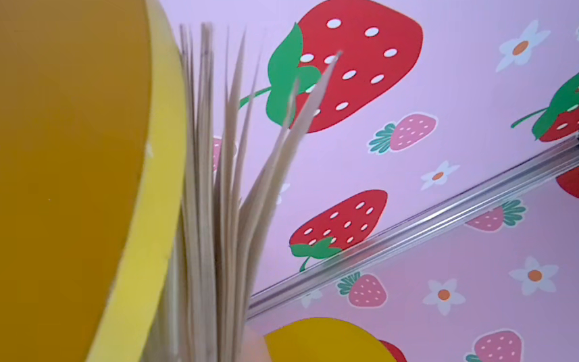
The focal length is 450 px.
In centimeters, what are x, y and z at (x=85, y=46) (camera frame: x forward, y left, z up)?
(9.1, 4.2, 2.6)

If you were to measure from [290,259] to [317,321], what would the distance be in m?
0.302

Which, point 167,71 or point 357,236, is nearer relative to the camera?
point 167,71

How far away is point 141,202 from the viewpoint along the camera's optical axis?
0.228 ft

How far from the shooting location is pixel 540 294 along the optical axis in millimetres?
796

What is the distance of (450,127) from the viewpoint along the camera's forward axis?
2.402ft

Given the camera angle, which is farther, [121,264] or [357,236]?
[357,236]

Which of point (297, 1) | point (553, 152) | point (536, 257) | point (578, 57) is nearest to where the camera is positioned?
point (297, 1)

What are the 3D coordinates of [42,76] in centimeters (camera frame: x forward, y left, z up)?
(9.2, 5.3, 2.1)

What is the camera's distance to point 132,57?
0.278ft

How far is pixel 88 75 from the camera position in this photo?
0.285ft

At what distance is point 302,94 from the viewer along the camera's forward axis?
0.569m

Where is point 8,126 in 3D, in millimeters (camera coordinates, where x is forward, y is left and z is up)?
(89, 60, 11)

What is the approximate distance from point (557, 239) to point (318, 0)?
0.585 m

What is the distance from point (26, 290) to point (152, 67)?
4.3 centimetres

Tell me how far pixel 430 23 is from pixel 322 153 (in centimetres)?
18.8

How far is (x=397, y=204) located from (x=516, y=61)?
263 millimetres

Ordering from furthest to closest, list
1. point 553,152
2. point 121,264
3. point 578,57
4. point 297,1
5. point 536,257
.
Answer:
1. point 553,152
2. point 536,257
3. point 578,57
4. point 297,1
5. point 121,264

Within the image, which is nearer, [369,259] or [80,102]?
[80,102]

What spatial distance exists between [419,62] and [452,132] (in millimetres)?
172

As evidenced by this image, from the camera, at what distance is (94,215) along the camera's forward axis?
7.0cm

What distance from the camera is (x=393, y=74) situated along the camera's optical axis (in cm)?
60.7

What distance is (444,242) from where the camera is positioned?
2.904 ft
